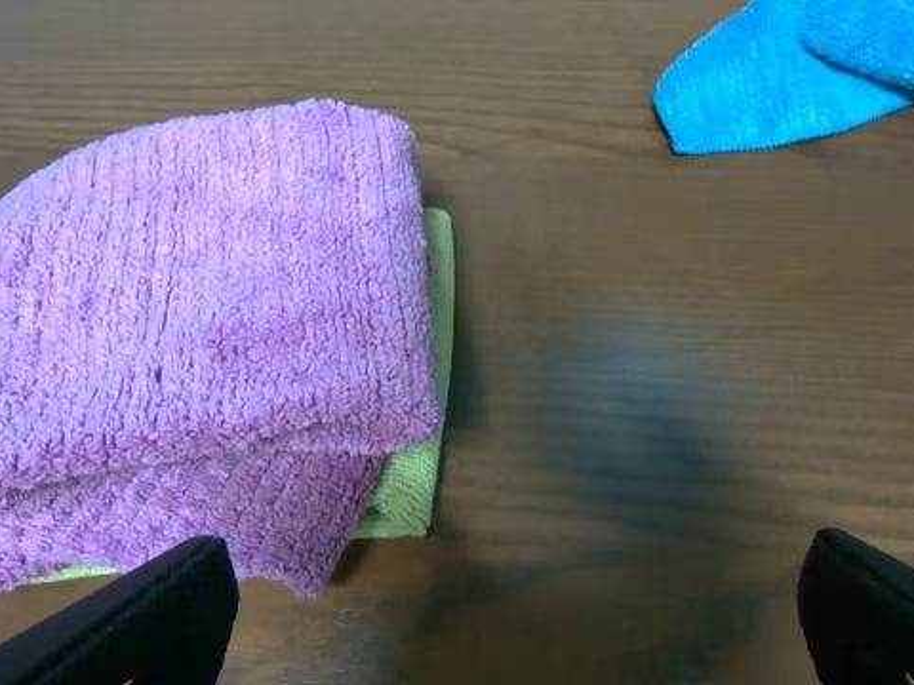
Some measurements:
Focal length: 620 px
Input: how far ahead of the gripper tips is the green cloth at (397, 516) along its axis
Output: ~7 cm
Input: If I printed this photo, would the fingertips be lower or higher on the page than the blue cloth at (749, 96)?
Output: Lower
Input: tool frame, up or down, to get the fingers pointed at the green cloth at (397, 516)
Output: Down
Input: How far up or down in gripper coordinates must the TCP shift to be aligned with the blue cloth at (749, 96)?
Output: Up by 5 cm
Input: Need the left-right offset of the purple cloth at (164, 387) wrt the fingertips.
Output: Left by 8 cm
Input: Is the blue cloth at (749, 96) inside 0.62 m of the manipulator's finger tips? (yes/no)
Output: Yes
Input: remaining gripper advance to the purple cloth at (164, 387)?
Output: ~6 cm
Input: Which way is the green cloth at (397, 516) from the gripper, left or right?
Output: Left
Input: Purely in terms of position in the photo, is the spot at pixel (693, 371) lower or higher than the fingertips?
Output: Higher
